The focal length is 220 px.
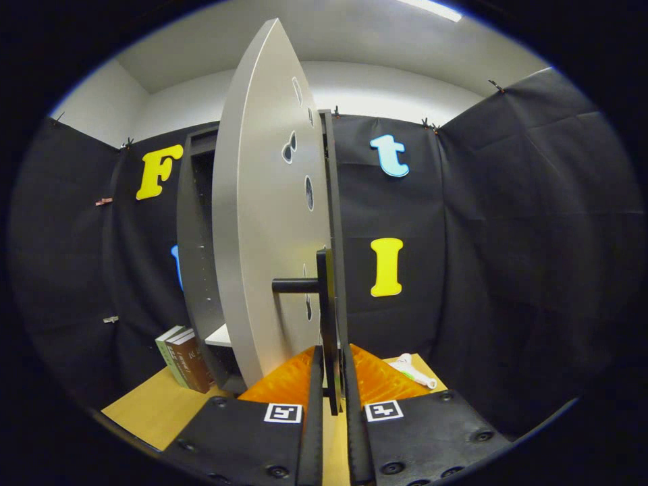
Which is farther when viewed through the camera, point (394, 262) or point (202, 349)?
point (394, 262)

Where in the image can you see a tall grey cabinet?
[196, 256]

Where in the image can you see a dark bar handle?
[325,297]

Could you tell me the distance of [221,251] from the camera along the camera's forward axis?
0.10 m

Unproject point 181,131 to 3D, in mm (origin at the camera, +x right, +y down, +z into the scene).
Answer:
(-661, -595, 736)

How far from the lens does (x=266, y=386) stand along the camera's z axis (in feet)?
0.26

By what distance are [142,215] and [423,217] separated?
1.20 m

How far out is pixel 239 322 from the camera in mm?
97

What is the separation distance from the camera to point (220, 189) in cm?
9.7

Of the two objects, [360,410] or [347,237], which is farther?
[347,237]

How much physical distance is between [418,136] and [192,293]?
1117 mm

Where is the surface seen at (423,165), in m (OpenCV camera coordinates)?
(0.441, -0.406, 0.865)

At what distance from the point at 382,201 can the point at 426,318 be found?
629mm

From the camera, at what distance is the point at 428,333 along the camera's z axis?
877 mm

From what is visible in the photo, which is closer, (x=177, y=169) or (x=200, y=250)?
(x=200, y=250)

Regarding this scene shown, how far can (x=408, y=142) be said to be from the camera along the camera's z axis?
86.0 centimetres

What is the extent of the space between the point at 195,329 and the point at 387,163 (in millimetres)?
944

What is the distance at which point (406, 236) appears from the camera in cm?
85.8

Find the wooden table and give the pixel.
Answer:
[156, 408]

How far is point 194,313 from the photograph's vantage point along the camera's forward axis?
422 mm
